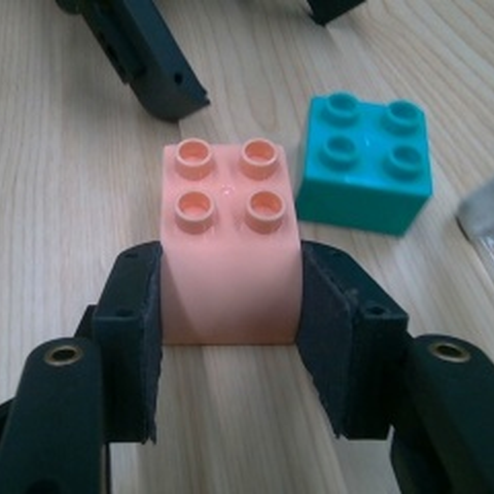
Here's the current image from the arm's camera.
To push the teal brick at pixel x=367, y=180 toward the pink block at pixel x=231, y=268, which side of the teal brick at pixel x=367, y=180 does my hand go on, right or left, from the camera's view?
Right.

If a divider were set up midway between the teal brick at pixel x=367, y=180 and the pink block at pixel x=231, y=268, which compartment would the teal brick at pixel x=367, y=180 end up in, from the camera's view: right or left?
Right.

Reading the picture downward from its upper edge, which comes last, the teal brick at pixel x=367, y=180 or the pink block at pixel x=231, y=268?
The pink block.

